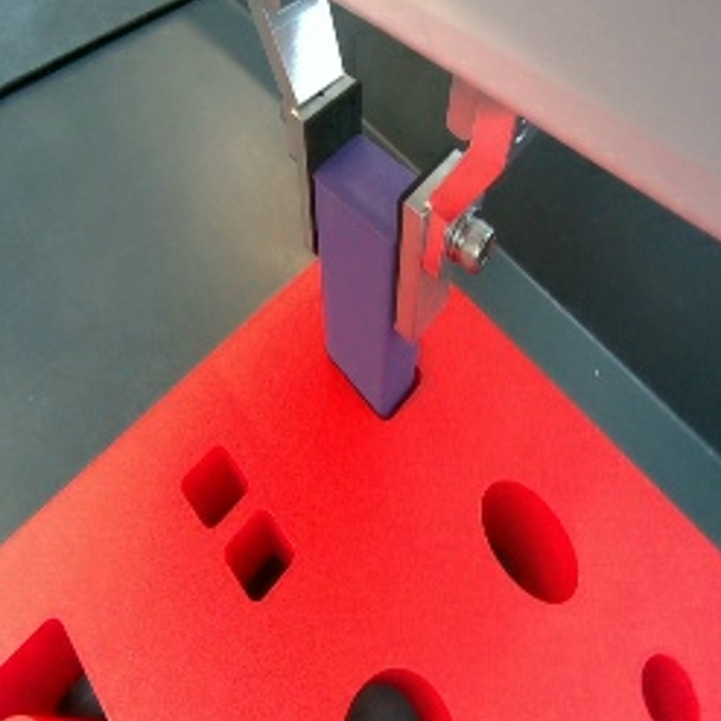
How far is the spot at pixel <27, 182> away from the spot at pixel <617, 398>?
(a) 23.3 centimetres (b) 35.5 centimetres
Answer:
(b) 35.5 centimetres
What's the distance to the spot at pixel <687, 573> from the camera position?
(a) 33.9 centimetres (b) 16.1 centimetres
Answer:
(b) 16.1 centimetres
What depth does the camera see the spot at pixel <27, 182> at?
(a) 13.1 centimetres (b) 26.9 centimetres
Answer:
(b) 26.9 centimetres
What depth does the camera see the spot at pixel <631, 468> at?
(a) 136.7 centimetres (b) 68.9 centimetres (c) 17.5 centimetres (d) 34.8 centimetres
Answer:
(c) 17.5 centimetres
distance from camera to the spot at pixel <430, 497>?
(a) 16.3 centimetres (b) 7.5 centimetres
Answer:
(a) 16.3 centimetres
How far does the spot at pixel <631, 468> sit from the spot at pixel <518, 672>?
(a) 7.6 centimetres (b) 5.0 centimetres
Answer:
(a) 7.6 centimetres
